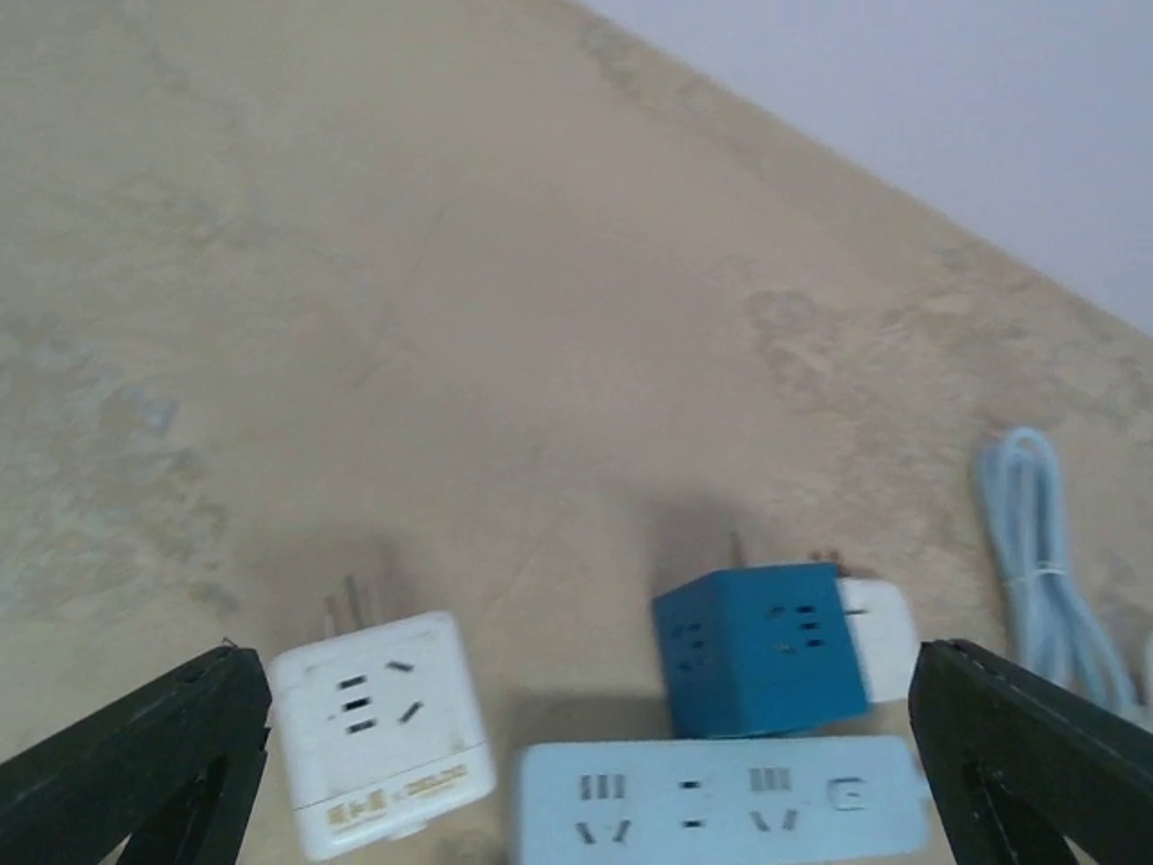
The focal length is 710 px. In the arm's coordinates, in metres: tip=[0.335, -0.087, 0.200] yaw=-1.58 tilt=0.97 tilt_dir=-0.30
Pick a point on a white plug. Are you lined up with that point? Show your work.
White plug: at (373, 703)
Where the gripper would land if lowered straight down: (417, 737)
Offset right in the picture ≈ -0.013 m
Offset up in the picture ≈ 0.009 m
Picture right, in the arm's axes = (cos(yaw), sin(yaw)) = (cos(-1.58), sin(-1.58)) = (-0.009, -1.000)
Picture up, in the arm's axes = (-sin(yaw), cos(yaw)) = (1.000, -0.009)
Move = offset right · picture right + offset up · picture up = -0.013 · (-0.009, -1.000) + 0.009 · (1.000, -0.009) = (0.009, 0.013) m
Target = tip + move = (0.335, -0.087) + (0.009, 0.013) = (0.344, -0.074) m
Length of the move = √(0.009² + 0.013²) = 0.016 m
Lined up (within 0.02 m)? 0.016 < 0.02, so yes
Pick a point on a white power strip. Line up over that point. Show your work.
White power strip: at (734, 801)
Where the gripper would land if lowered straight down: (417, 737)
Offset right in the picture ≈ 0.124 m
Offset up in the picture ≈ -0.019 m
Picture right, in the arm's axes = (cos(yaw), sin(yaw)) = (cos(-1.58), sin(-1.58)) = (-0.009, -1.000)
Picture up, in the arm's axes = (-sin(yaw), cos(yaw)) = (1.000, -0.009)
Move = offset right · picture right + offset up · picture up = 0.124 · (-0.009, -1.000) + (-0.019) · (1.000, -0.009) = (-0.020, -0.124) m
Target = tip + move = (0.335, -0.087) + (-0.020, -0.124) = (0.315, -0.211) m
Length of the move = √((-0.020)² + (-0.124)²) = 0.126 m
Lined up already (within 0.02 m)? 0.126 ≥ 0.02, so no
